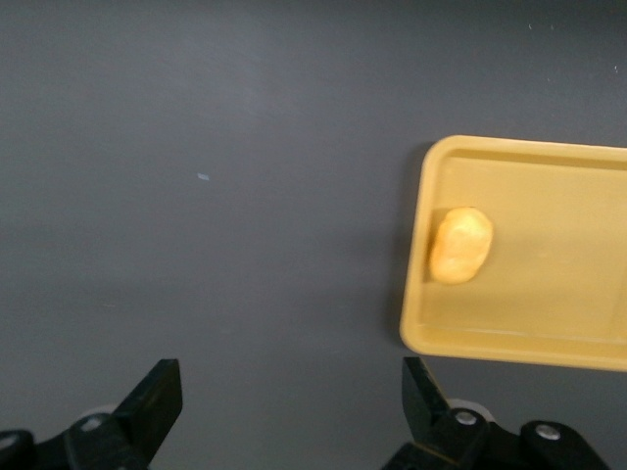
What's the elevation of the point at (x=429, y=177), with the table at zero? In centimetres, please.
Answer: 2.9 centimeters.
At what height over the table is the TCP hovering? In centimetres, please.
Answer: 31.2 centimeters.
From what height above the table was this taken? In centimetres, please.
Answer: 45.7 centimeters.
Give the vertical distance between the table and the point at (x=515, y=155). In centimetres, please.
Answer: 1.8 centimeters.
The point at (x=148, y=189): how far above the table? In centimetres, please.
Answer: 0.0 centimeters.
